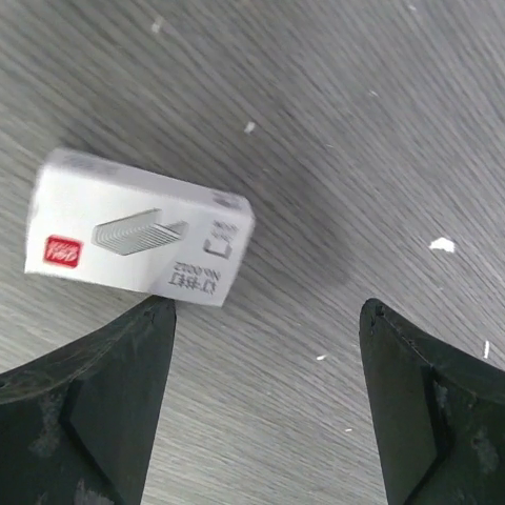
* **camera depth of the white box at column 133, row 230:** 118 millimetres
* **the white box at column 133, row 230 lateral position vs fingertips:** 34 millimetres to the left
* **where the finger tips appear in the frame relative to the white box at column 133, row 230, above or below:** below
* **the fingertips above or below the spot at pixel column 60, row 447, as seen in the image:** above
